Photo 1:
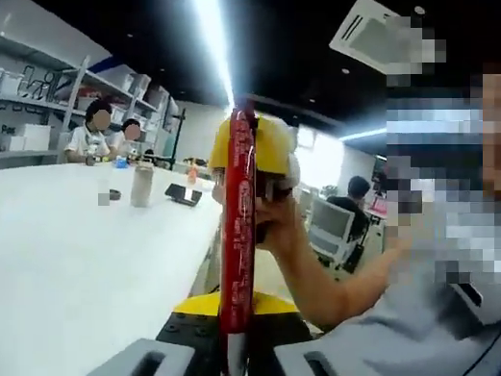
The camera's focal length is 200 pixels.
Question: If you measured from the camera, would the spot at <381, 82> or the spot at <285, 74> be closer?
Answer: the spot at <381, 82>

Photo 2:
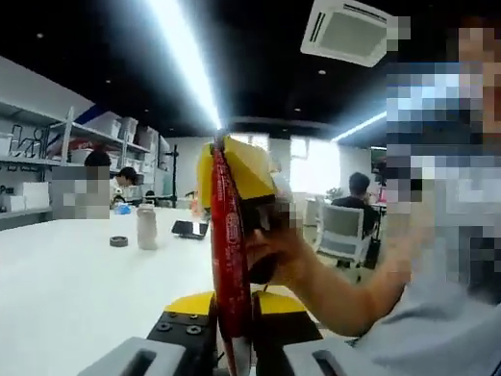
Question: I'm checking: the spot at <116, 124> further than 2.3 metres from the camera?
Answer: yep

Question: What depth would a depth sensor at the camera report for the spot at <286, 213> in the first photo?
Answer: 0.24 metres

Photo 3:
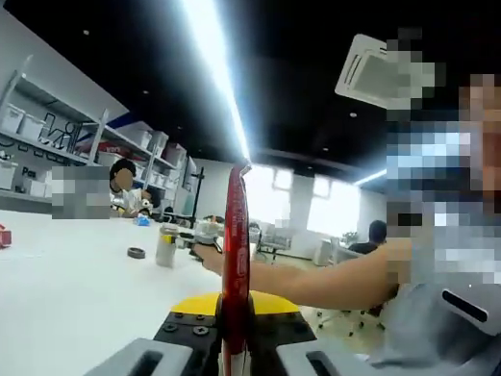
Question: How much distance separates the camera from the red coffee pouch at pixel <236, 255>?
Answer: 0.10 metres

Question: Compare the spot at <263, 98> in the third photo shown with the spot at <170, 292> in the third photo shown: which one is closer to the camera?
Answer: the spot at <170, 292> in the third photo shown

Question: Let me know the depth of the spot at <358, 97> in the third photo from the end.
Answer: 2.90 metres

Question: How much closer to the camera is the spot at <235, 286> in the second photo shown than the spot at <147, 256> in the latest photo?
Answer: 0.66 metres

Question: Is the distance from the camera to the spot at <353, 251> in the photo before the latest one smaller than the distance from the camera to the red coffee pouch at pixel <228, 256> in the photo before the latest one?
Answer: nope

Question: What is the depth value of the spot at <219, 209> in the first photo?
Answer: 0.97 metres

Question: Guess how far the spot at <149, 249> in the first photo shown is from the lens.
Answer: 0.41 metres

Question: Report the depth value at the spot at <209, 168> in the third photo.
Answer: 5.44 metres

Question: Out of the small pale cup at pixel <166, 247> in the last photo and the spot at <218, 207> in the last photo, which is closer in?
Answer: the small pale cup at pixel <166, 247> in the last photo

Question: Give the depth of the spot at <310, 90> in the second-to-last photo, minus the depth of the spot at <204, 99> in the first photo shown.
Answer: -2.08 metres

